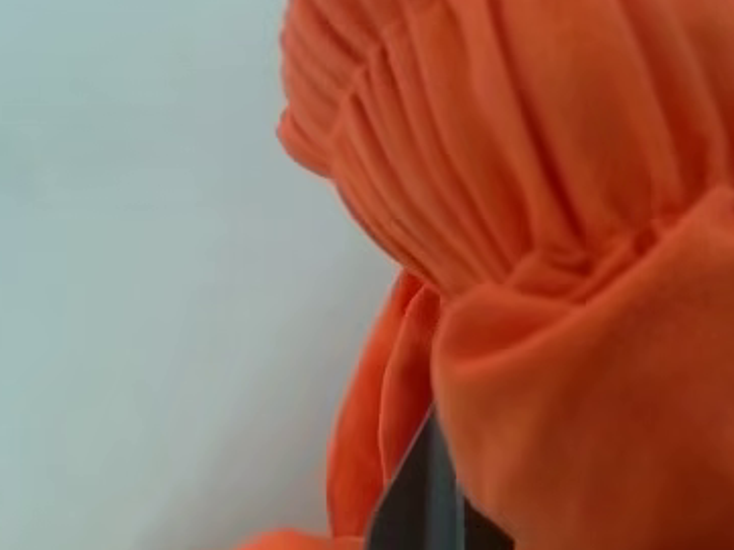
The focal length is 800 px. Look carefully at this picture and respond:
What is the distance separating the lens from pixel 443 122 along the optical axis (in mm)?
64

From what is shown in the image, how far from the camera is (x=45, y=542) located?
26.3 cm

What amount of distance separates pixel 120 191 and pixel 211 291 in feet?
0.185

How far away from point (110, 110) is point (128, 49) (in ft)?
0.086

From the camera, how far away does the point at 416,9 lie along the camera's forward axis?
0.065 metres

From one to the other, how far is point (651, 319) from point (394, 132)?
0.086 feet

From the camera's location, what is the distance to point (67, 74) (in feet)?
1.068

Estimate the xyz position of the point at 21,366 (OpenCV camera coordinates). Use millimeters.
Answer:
(-118, 32, 288)

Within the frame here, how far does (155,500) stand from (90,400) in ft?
0.139

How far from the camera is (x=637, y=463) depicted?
6.4 centimetres

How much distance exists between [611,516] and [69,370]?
24.8 centimetres

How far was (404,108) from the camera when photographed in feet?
0.219

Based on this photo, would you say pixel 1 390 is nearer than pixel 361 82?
No

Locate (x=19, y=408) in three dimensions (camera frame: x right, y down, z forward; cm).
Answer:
(-11.7, 4.6, 28.2)

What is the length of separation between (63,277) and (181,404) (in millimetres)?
69

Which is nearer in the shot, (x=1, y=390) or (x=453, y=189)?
(x=453, y=189)

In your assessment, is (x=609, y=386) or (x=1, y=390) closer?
(x=609, y=386)

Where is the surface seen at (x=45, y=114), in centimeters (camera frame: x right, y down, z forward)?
(-12.1, -6.1, 32.2)

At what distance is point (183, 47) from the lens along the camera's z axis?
12.30 inches

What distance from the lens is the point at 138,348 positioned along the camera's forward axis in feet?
0.903

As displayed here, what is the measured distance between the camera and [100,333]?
282 mm
